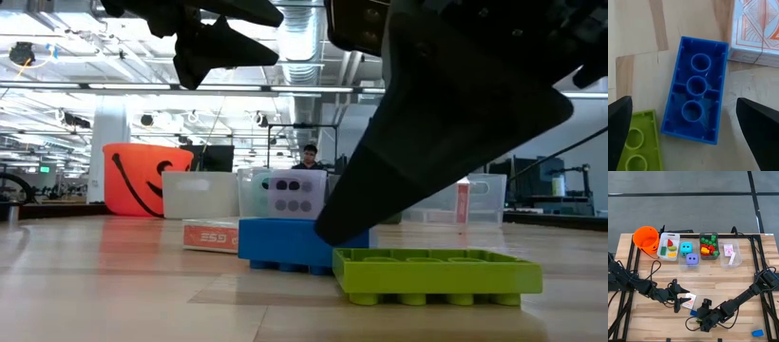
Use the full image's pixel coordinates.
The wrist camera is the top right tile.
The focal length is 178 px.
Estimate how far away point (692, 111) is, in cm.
10.7
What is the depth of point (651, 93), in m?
0.132
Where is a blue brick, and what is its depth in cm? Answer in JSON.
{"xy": [695, 97], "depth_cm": 10.8}
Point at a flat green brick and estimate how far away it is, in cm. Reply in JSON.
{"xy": [636, 149], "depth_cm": 11.1}
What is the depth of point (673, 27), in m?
0.151
